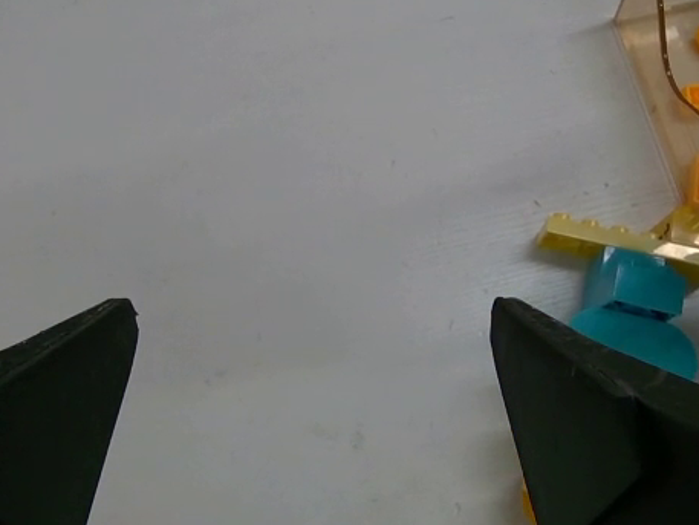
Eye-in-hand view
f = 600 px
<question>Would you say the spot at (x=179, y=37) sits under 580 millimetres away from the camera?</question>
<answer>Yes</answer>
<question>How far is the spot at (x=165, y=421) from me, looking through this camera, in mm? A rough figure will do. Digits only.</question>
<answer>356</answer>
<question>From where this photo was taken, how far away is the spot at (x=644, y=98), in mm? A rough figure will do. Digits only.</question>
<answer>382</answer>
